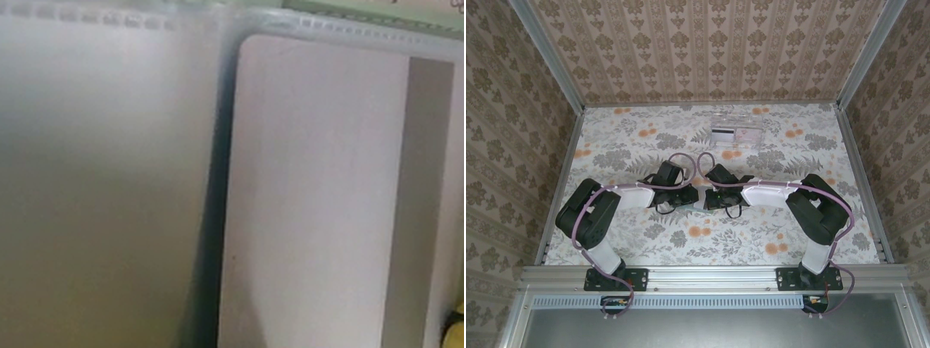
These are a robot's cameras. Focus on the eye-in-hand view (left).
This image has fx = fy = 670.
- point x=371, y=107 vs point x=49, y=49 closest: point x=49, y=49
- point x=157, y=329 vs point x=402, y=106 closest: point x=157, y=329
- the pale credit card seen at x=314, y=193 depth estimate: 4 inches
